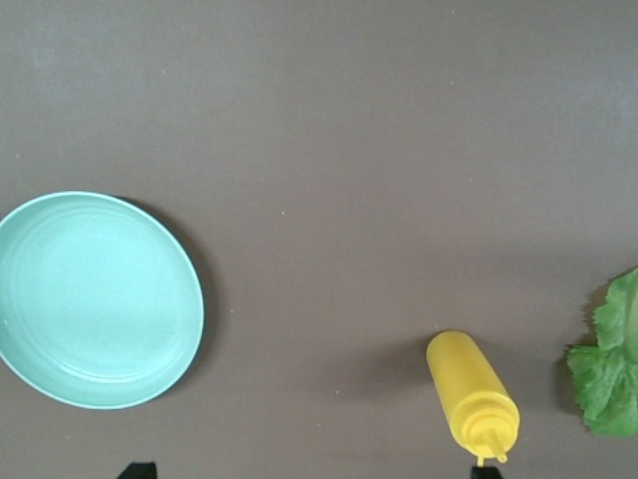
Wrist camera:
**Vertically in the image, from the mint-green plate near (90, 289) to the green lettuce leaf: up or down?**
Down

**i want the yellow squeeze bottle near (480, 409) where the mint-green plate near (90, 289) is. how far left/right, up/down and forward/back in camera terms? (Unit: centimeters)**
32.3cm to the left / 7.8cm up / 12.6cm forward

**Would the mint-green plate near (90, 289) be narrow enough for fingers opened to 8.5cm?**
No

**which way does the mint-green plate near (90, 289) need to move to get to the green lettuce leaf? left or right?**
Right

